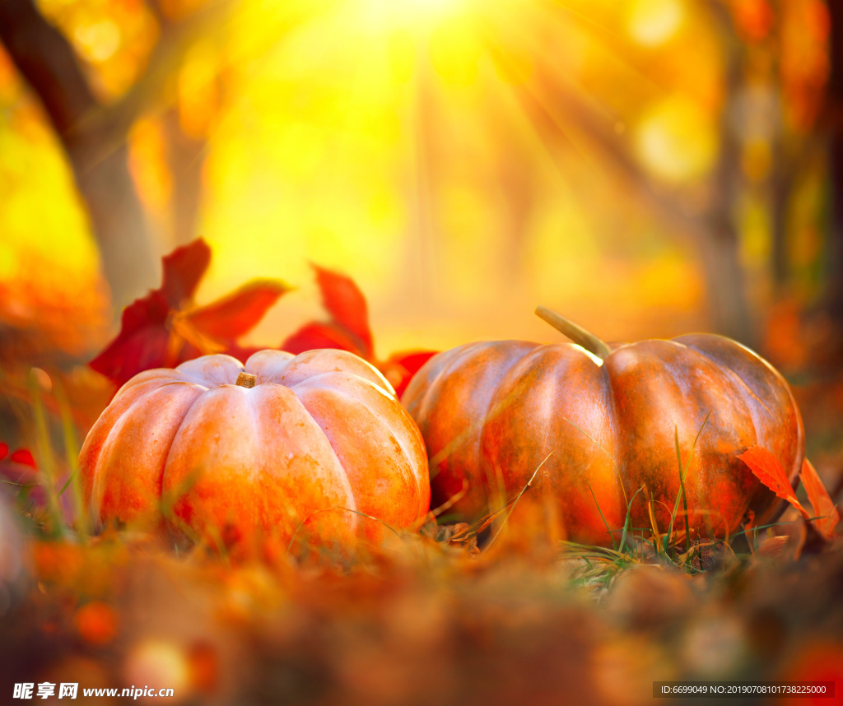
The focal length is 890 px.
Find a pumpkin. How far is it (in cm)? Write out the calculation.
Position in the image: (604, 428)
Edge pixels: (412, 415), (803, 438)
Size in pixels = sqrt((803 - 412)^2 + (438 - 415)^2) = 392 px
Actual size ≈ 29.5 cm
Distance = focal length * actual size / size in pixels = 890 * 29.5 / 392 = 67.0 cm
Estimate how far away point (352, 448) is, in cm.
60.0
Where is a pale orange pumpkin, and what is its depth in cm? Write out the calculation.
Position in the image: (258, 451)
Edge pixels: (81, 451), (423, 451)
Size in pixels = 423 - 81 = 342 px
Actual size ≈ 22.7 cm
Distance = focal length * actual size / size in pixels = 890 * 22.7 / 342 = 59.1 cm
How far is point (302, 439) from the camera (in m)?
0.583
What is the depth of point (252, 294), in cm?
74.6
